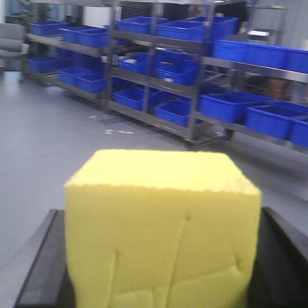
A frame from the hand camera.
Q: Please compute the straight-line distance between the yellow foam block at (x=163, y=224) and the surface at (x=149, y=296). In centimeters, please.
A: 2.1 cm
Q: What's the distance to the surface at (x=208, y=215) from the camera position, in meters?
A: 0.084 m
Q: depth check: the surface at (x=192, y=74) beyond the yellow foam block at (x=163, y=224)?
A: yes
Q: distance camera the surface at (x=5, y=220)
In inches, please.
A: 70.8 in
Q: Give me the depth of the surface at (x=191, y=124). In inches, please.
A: 115.2 in
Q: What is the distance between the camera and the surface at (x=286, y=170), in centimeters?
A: 267.3 cm
